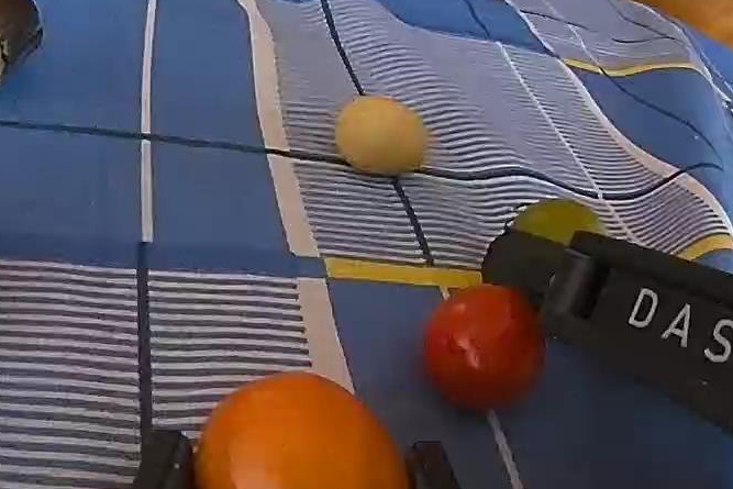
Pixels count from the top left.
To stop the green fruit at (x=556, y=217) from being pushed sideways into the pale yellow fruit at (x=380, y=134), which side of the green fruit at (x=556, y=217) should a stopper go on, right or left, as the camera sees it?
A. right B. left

B.

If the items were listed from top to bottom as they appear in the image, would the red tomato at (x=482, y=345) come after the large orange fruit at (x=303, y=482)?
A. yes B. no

B.

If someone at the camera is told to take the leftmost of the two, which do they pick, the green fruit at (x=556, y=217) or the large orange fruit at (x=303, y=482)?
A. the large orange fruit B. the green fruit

A.

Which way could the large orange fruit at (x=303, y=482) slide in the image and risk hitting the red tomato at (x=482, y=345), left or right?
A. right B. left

A.

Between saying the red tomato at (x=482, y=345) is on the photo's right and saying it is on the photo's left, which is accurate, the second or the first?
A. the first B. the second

A.

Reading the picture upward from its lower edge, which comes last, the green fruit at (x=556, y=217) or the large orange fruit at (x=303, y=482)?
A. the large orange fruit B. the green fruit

B.

